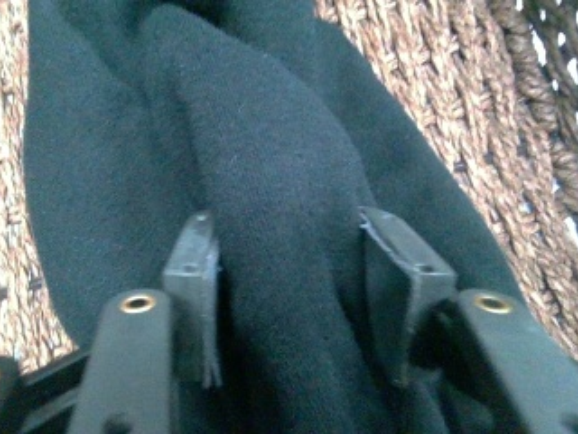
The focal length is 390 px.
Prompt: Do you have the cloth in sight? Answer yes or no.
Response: Yes

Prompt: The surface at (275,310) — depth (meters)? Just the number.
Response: 0.079

